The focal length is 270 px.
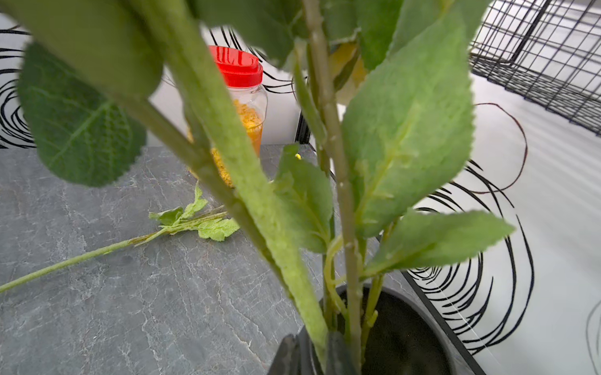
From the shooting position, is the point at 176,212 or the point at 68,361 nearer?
the point at 68,361

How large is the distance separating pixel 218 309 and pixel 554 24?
1.528ft

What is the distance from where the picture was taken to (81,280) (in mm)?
331

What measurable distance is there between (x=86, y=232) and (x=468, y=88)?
0.467m

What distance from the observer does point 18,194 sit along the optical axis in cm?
40.5

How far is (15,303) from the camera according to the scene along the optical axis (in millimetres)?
299

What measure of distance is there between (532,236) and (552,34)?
0.685 ft

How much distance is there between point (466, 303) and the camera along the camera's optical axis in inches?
15.33

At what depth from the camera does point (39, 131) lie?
0.067 meters

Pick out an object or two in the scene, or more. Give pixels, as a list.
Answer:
- fuzzy stem [253,185]

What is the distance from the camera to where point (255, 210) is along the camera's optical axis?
0.068 m

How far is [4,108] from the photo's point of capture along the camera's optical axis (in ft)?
1.622

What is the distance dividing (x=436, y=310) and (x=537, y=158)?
0.255m

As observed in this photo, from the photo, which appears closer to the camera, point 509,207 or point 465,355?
point 509,207

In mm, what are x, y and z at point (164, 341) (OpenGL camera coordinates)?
(-148, -157, -300)

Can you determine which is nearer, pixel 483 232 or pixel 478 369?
pixel 483 232

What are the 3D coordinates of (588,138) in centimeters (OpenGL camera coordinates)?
(29.9, 4.8, -26.8)

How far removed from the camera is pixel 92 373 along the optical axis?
0.875 ft
